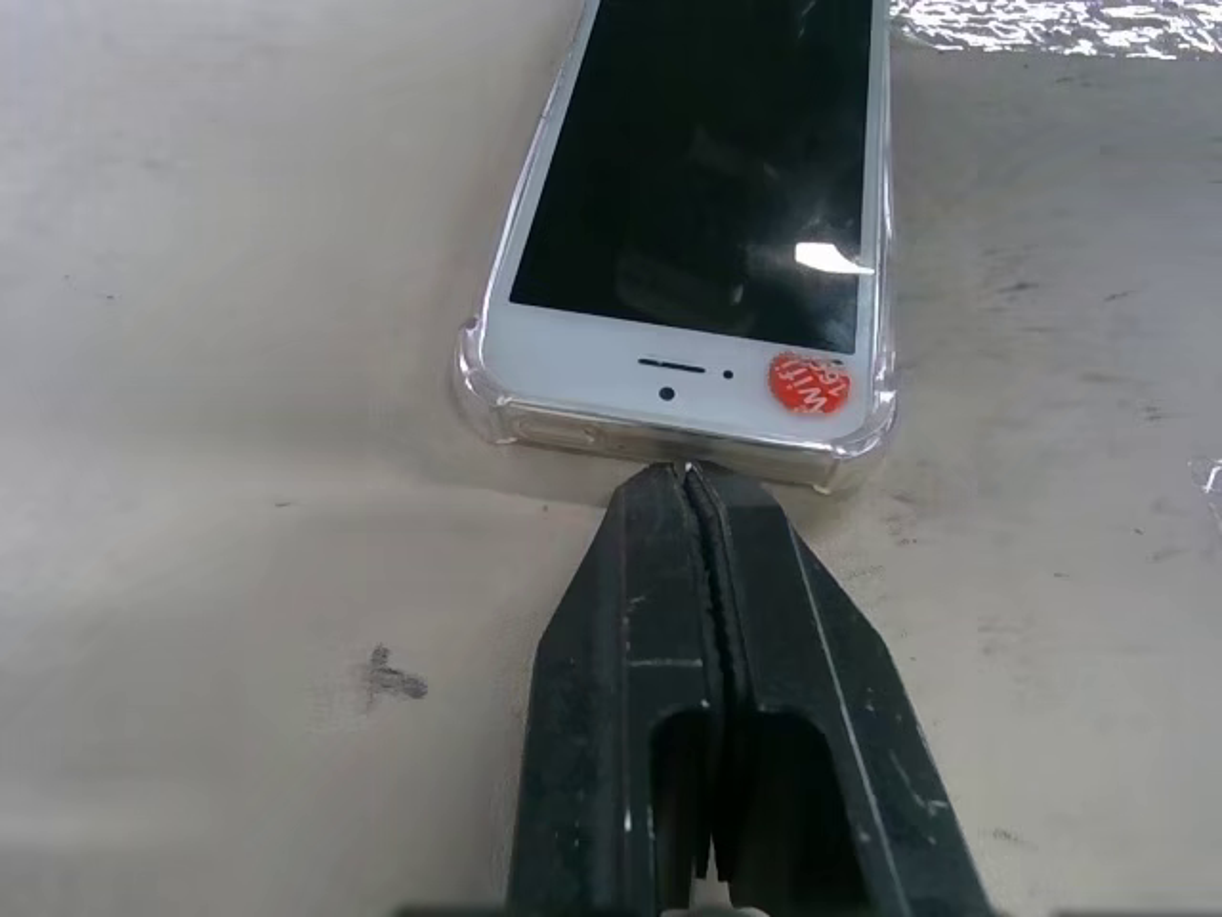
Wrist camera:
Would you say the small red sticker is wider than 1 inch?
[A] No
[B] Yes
A
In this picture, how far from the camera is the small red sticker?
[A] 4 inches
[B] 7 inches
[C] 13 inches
A
